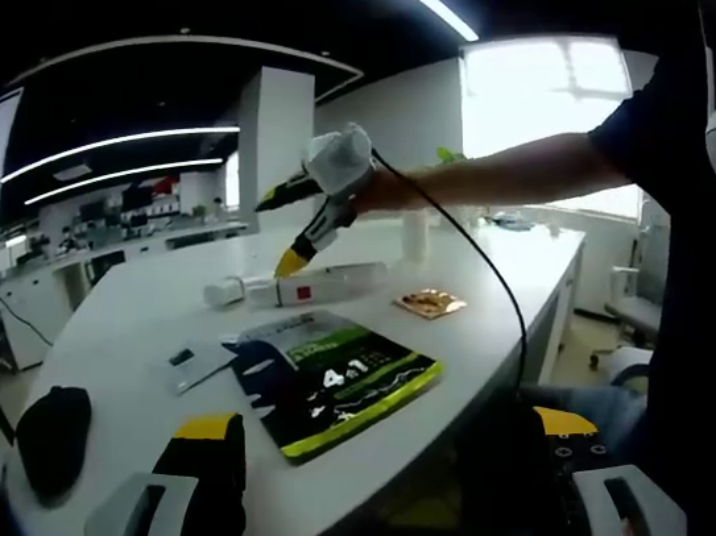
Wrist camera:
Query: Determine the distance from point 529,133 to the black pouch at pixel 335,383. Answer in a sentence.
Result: Taking depth into account, point 529,133 and the black pouch at pixel 335,383 are 268 centimetres apart.
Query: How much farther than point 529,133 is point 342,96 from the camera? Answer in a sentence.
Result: From the camera, point 342,96 is more distant than point 529,133 by 141 centimetres.
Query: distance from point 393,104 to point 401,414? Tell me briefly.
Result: The 3D distance between point 393,104 and point 401,414 comes to 336 centimetres.
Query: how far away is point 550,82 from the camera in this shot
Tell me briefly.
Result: Along the camera's viewing axis, point 550,82 is 164 centimetres out.
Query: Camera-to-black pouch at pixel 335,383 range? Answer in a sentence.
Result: In camera coordinates, the black pouch at pixel 335,383 has a depth of 17 centimetres.
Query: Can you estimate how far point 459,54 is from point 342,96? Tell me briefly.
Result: Between point 342,96 and point 459,54, the distance is 174 centimetres.
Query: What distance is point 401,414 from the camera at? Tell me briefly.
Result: Measured from the camera, point 401,414 is 14 centimetres away.
